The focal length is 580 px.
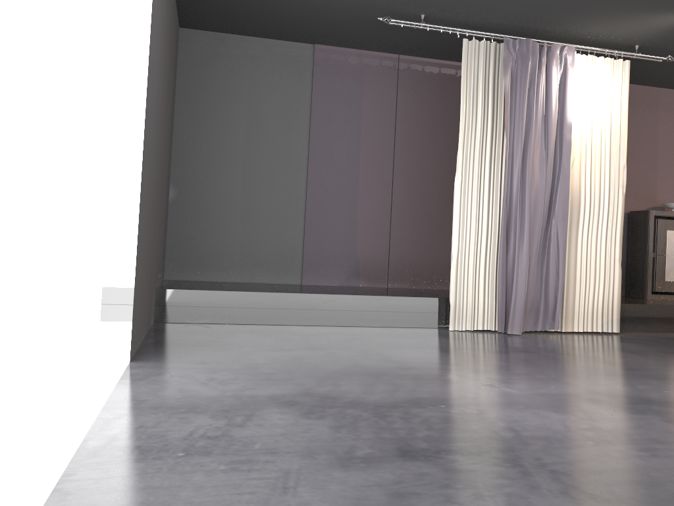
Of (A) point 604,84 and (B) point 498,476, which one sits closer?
(B) point 498,476

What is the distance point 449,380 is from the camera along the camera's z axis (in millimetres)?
3520

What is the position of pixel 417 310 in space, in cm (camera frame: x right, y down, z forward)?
(79, 84, 570)

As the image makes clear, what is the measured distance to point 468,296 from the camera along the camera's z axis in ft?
18.6

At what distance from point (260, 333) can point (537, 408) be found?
253 cm

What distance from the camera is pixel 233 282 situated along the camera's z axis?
20.4ft

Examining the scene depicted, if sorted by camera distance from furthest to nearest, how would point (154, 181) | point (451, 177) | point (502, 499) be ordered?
point (451, 177)
point (154, 181)
point (502, 499)

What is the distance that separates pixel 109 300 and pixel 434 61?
4.43 metres

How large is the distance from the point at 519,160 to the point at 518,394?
2921 mm

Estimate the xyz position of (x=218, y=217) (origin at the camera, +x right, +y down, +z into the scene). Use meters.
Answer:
(-1.29, -0.07, 6.31)

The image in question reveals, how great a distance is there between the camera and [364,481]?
197 cm

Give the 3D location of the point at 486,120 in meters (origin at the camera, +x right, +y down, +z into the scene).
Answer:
(1.47, -1.02, 5.72)

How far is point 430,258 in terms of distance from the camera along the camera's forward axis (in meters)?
6.81

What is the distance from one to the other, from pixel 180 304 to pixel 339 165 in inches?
94.8

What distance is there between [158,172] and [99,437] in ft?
9.35

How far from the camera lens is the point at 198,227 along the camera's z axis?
20.5 feet

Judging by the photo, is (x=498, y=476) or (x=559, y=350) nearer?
(x=498, y=476)

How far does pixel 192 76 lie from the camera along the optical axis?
627cm

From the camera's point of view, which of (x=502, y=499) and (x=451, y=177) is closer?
(x=502, y=499)

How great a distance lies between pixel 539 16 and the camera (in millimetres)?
5449

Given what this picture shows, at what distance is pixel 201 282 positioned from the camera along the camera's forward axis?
19.8 ft

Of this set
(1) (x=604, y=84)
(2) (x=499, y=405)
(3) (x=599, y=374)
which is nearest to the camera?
(2) (x=499, y=405)

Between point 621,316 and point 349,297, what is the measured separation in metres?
2.99
